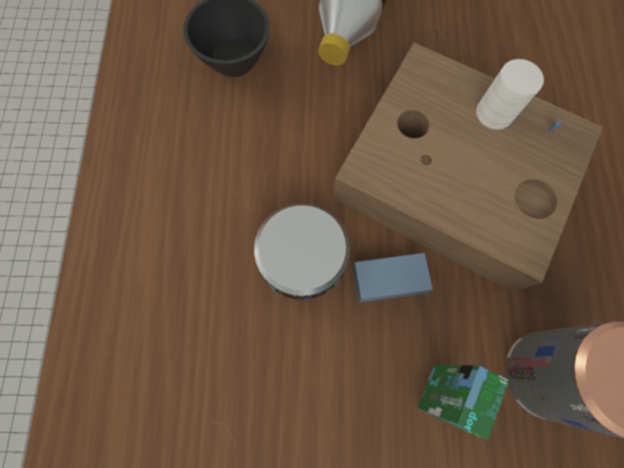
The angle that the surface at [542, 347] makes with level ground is 90 deg.
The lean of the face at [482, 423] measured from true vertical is 90 deg.
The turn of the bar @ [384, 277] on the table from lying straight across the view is 8 deg.
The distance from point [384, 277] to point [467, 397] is 130 millimeters.
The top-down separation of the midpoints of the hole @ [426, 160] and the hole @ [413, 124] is 37 millimeters.
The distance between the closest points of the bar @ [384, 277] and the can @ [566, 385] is 87 millimeters.
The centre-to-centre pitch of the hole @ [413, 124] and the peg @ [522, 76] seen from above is 78 millimeters.
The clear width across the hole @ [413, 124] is 30 millimeters.
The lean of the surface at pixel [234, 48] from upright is 90 deg.
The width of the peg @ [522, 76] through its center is 35 millimeters.
